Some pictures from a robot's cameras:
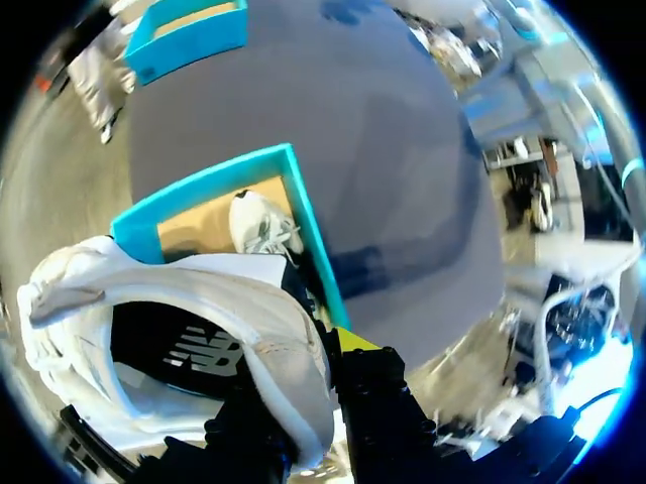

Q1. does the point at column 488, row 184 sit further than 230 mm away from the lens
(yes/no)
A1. Yes.

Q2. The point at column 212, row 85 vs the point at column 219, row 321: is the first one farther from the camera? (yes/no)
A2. Yes.

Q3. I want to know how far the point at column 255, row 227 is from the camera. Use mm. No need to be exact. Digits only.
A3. 317

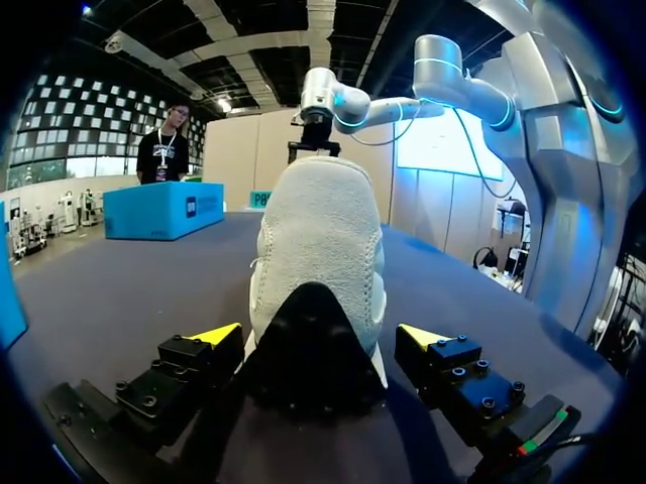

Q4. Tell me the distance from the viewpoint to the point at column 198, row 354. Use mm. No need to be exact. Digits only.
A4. 62

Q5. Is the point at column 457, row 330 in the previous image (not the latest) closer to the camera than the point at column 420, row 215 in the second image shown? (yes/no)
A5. Yes.

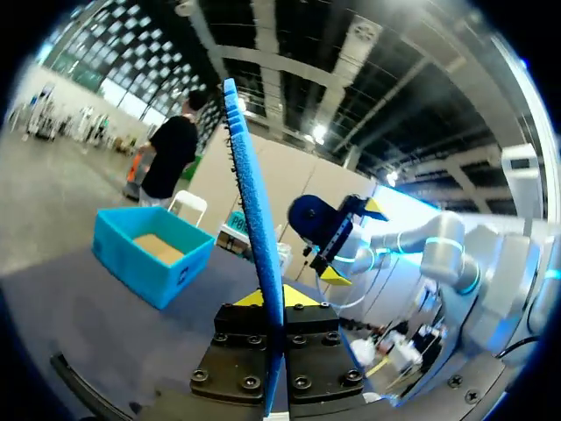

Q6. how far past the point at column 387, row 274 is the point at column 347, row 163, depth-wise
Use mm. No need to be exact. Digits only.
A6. 4127

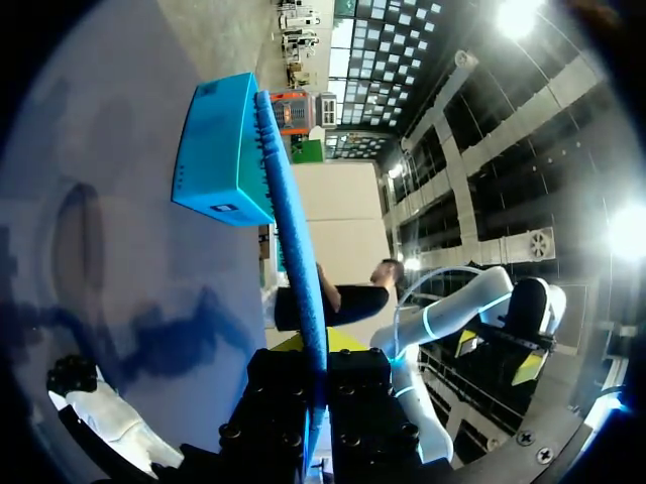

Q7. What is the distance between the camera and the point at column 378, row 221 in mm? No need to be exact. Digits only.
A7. 2511

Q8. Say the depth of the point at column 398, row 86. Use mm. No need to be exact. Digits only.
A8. 6610

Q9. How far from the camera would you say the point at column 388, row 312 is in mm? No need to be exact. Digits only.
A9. 2125

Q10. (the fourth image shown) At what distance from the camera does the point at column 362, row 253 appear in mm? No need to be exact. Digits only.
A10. 2379

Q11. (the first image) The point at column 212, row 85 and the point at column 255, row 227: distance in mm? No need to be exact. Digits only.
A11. 376

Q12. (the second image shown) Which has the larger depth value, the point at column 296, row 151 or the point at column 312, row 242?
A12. point at column 296, row 151

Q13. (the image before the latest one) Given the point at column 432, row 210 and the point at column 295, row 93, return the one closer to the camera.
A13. point at column 432, row 210

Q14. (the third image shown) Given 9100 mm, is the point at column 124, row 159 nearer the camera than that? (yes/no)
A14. Yes.

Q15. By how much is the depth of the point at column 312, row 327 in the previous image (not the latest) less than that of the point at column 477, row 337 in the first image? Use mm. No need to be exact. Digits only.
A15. 1574

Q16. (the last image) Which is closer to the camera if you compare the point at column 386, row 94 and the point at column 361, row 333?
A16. point at column 361, row 333

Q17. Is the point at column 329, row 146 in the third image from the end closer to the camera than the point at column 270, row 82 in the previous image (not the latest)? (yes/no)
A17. Yes.

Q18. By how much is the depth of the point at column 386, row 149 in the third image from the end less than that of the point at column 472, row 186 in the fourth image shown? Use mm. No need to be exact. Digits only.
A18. 3366

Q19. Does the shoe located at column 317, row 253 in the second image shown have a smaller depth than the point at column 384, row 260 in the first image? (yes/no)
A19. Yes.

